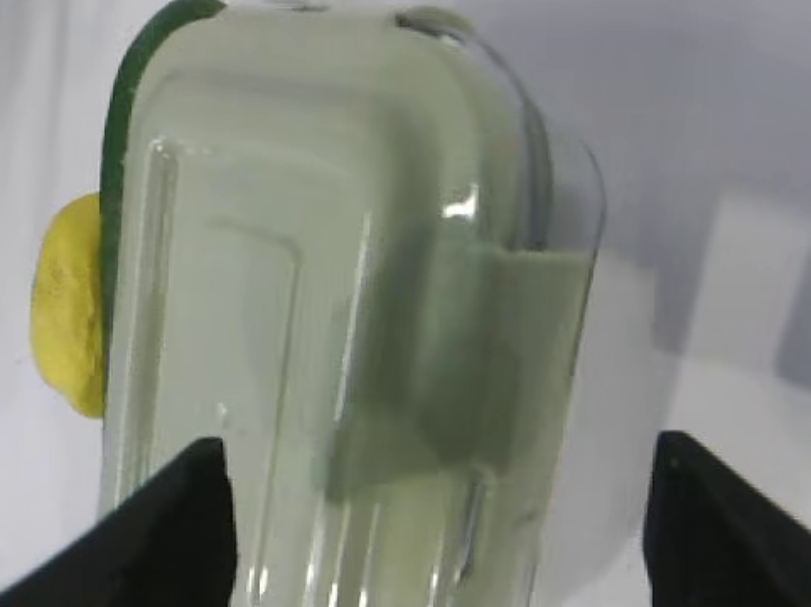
Input: what depth is the lunch box located at column 346, row 368 at
Report lengths in millimeters. Leave out the unit.
Output: 130
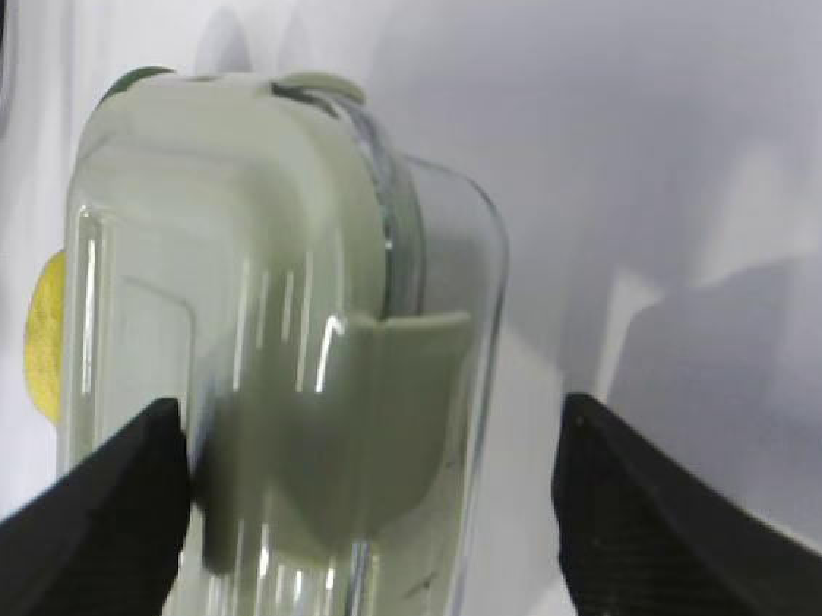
Input: what depth is the box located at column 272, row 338 at
Report lengths in millimeters. Leave out the unit.
Output: 101
